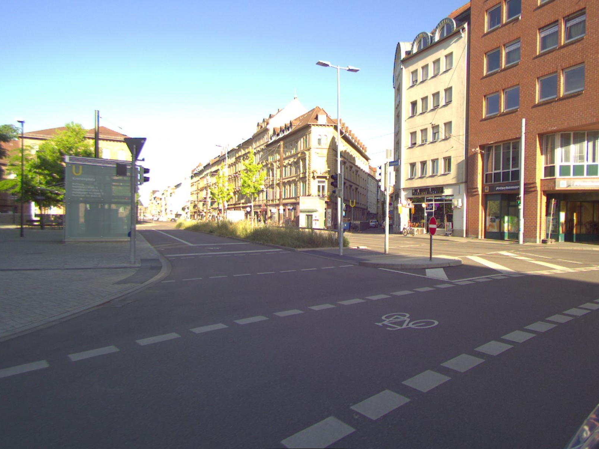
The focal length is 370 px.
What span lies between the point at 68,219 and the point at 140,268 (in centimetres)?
1044

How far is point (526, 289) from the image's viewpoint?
775 centimetres

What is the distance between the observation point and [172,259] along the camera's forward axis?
14.9 metres

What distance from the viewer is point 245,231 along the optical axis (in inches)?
925

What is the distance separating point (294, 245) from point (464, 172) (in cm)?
1978

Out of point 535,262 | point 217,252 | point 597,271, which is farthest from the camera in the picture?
point 217,252

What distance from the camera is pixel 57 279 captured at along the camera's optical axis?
9799 millimetres

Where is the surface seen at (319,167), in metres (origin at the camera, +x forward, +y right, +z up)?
(56.88, 3.07, 8.44)

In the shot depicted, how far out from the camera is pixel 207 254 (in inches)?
662

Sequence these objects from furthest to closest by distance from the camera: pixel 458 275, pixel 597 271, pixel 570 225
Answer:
1. pixel 570 225
2. pixel 597 271
3. pixel 458 275

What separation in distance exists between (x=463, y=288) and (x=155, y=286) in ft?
24.0

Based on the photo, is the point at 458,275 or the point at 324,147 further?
the point at 324,147

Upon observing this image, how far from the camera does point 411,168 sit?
36.5 meters

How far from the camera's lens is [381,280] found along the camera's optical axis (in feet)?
30.3

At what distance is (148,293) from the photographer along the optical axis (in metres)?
8.40

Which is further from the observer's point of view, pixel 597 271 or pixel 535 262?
pixel 535 262

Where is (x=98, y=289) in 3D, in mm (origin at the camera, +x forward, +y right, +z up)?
(8695, -4606, -1430)

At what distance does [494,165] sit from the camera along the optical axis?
2919 centimetres

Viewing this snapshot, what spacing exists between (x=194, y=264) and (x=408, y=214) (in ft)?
91.5

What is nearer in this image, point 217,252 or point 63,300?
point 63,300

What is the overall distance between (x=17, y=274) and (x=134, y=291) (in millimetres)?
4252

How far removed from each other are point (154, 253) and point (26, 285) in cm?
864

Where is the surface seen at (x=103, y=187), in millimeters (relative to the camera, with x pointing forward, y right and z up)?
(20576, -10665, 1962)
